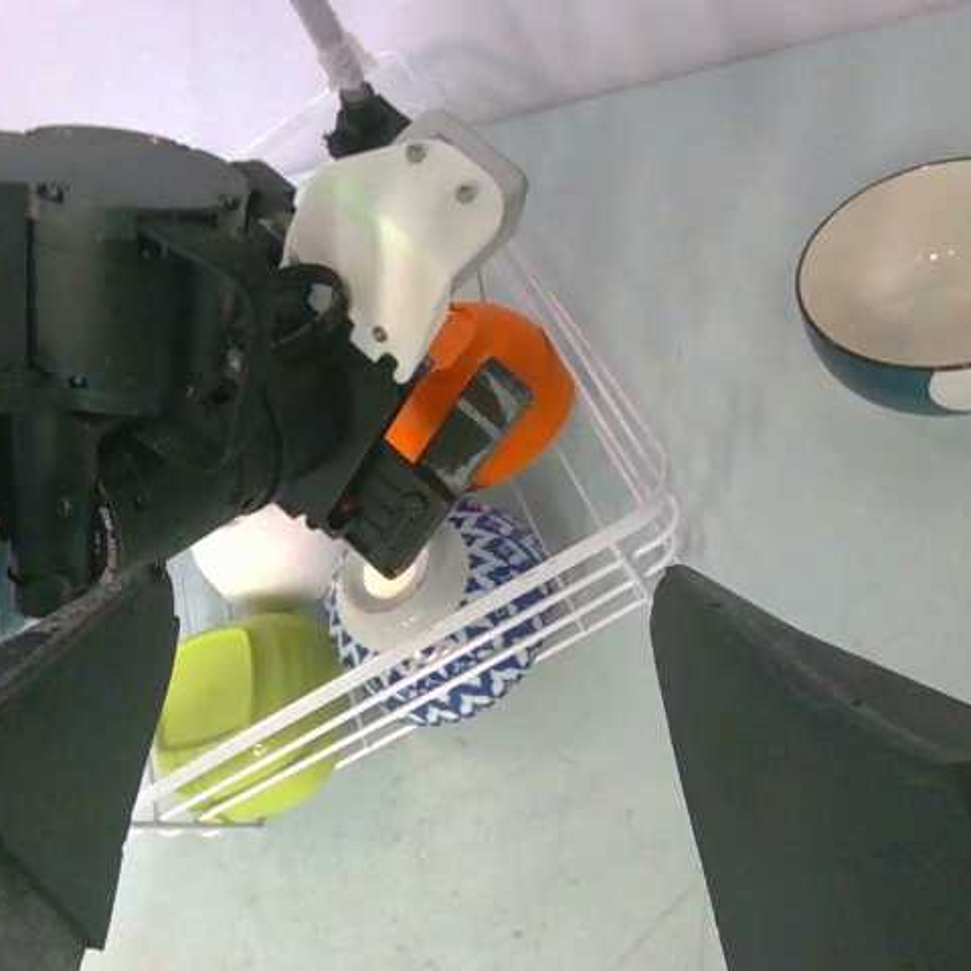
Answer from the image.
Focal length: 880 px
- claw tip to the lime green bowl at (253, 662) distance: 28.7 centimeters
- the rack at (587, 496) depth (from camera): 45.7 centimeters
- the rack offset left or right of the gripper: right: 9.0 centimeters
